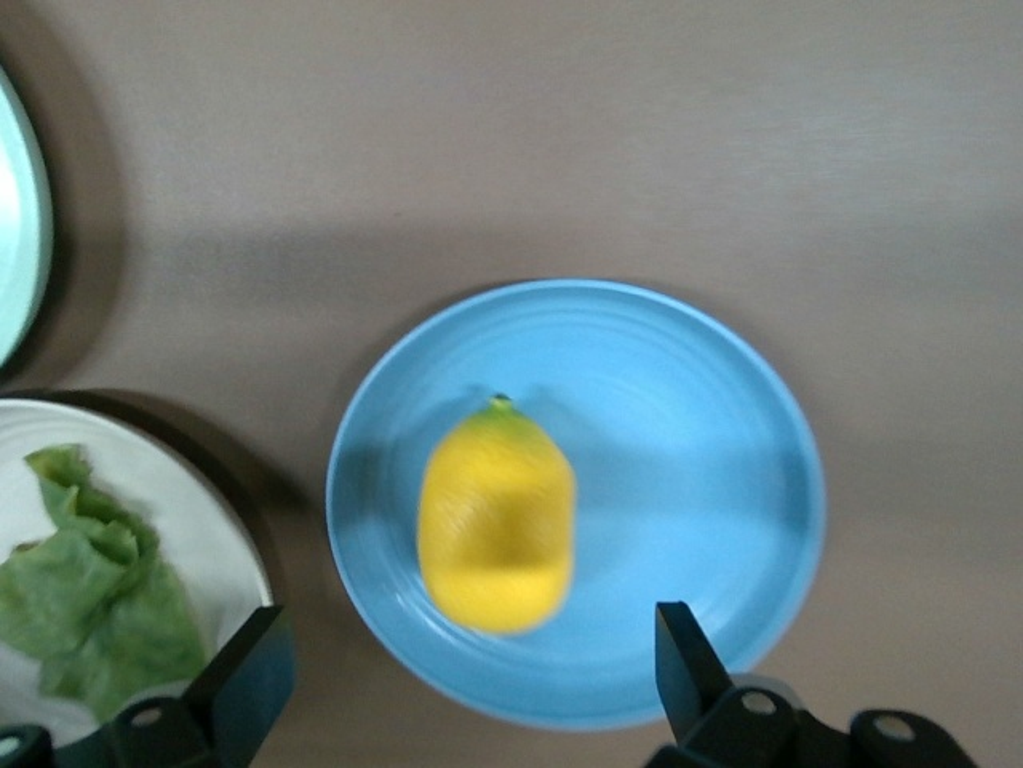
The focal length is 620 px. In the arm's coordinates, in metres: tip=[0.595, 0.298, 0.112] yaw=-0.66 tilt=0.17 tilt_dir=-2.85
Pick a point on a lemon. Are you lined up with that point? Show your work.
Lemon: pixel (497, 522)
Where the gripper would land: (496, 527)
Offset right in the picture ≈ 0.001 m
Offset up in the picture ≈ 0.001 m
Picture right, in the arm's axes = (cos(yaw), sin(yaw)) = (cos(-0.66), sin(-0.66)) = (0.790, -0.613)
Picture up, in the arm's axes = (-sin(yaw), cos(yaw)) = (0.613, 0.790)
Move = offset right × picture right + offset up × picture up = 0.001 × (0.790, -0.613) + 0.001 × (0.613, 0.790) = (0.001, 0.000) m
Target = tip + move = (0.595, 0.298) + (0.001, 0.000) = (0.596, 0.298) m
Length of the move = √(0.001² + 0.000²) = 0.001 m
Lined up (within 0.02 m)? 0.001 < 0.02, so yes
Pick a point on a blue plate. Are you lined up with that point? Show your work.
Blue plate: pixel (696, 464)
Where the gripper would land: (496, 527)
Offset right in the picture ≈ 0.076 m
Offset up in the picture ≈ 0.005 m
Picture right, in the arm's axes = (cos(yaw), sin(yaw)) = (cos(-0.66), sin(-0.66)) = (0.790, -0.613)
Picture up, in the arm's axes = (-sin(yaw), cos(yaw)) = (0.613, 0.790)
Move = offset right × picture right + offset up × picture up = 0.076 × (0.790, -0.613) + 0.005 × (0.613, 0.790) = (0.063, -0.043) m
Target = tip + move = (0.595, 0.298) + (0.063, -0.043) = (0.658, 0.255) m
Length of the move = √(0.063² + (-0.043)²) = 0.076 m
Lined up (within 0.02 m)? 0.076 ≥ 0.02, so no
